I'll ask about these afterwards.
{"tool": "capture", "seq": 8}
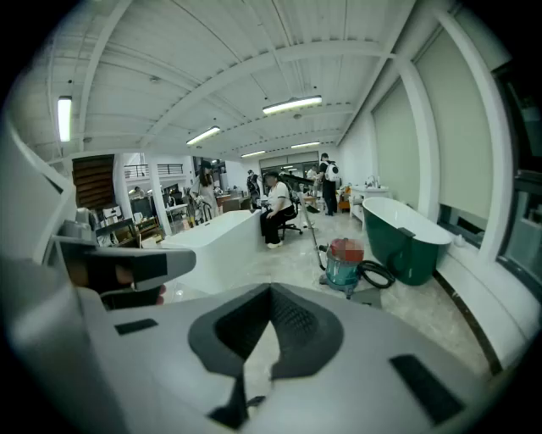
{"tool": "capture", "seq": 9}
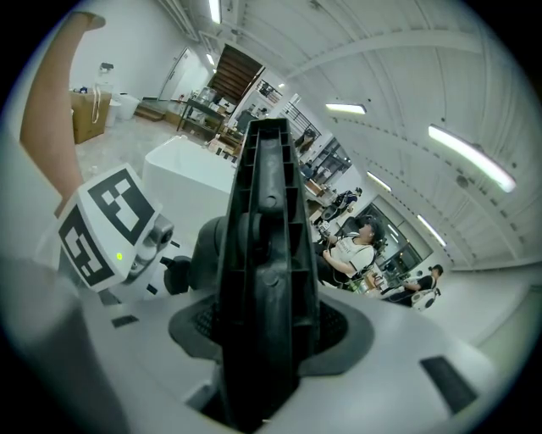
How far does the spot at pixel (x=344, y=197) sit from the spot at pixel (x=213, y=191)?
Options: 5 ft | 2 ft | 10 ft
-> 10 ft
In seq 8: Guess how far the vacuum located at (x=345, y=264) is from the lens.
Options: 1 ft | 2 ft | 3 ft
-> 3 ft
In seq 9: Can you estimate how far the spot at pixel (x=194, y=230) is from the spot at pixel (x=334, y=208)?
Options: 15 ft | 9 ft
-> 9 ft
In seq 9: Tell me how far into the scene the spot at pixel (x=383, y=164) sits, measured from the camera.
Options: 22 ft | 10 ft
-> 10 ft
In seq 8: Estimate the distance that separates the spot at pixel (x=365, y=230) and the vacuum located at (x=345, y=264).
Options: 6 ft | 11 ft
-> 6 ft
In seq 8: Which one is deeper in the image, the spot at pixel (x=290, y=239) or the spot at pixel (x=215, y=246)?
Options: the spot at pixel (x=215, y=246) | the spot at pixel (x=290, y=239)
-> the spot at pixel (x=290, y=239)
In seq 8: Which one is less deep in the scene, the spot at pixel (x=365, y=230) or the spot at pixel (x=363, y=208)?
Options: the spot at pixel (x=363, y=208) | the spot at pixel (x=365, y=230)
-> the spot at pixel (x=363, y=208)
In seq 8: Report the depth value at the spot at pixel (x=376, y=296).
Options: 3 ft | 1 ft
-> 3 ft
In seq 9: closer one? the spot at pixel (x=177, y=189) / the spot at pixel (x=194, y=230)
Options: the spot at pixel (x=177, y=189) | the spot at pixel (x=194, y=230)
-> the spot at pixel (x=177, y=189)
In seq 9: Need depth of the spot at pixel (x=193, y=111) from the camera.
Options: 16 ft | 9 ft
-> 9 ft
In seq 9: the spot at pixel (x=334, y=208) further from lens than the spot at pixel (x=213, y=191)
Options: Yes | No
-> Yes
